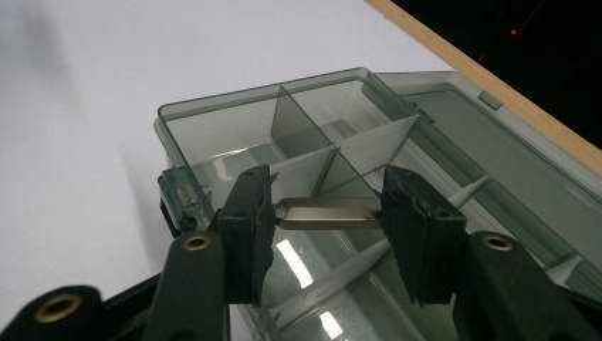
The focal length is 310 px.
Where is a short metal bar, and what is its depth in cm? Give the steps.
Location: (304, 213)
Edges: (276, 213), (379, 213)
Span in the image = 379 - 276 = 103 px
Physical span: about 3.1 cm
Depth = focal length * physical span / span in the image = 310 * 3.1 / 103 = 9.3 cm
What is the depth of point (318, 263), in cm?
15.1
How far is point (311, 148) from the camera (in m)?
0.16
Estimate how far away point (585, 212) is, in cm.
21.4
